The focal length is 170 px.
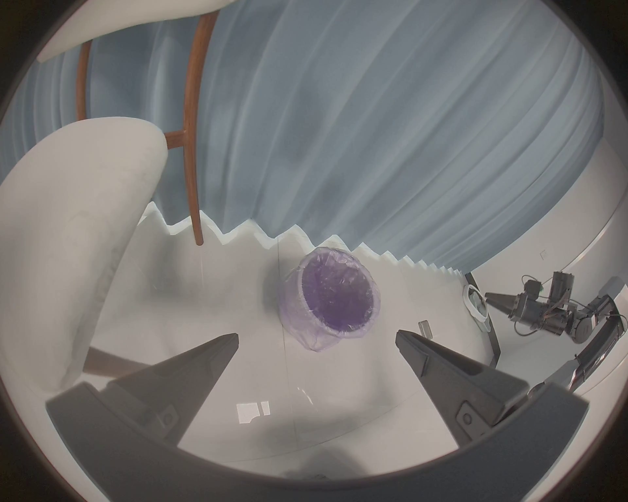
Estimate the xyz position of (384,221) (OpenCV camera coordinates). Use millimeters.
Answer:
(297, -123, 678)

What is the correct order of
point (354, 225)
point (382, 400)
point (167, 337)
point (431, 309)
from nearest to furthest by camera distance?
point (167, 337), point (382, 400), point (354, 225), point (431, 309)

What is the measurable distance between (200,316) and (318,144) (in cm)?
57.3

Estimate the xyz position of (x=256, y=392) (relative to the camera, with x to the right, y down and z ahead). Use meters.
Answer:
(-0.163, 0.397, 0.372)

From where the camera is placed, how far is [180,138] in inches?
8.93

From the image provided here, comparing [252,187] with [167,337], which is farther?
[252,187]

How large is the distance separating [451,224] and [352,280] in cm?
77.8

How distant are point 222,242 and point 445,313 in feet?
4.85

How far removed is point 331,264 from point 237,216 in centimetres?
37.0

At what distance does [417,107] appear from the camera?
1.034ft

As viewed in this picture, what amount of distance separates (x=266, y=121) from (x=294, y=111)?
7.7 centimetres

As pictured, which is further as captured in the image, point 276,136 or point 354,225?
point 354,225

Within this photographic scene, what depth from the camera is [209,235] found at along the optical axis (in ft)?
1.88

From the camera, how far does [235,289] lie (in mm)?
521

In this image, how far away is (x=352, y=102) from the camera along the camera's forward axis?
1.035 feet

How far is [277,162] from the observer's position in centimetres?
46.1

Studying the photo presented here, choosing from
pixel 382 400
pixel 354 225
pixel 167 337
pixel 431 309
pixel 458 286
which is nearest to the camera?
pixel 167 337

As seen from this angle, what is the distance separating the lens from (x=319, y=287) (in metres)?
0.51

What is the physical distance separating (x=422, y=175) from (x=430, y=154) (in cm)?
8.1

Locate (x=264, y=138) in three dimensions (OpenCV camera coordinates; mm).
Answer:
(-132, -297, 385)

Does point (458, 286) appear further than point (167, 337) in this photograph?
Yes

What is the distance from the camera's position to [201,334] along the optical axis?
396 mm

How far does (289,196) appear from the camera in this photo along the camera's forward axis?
50.0cm
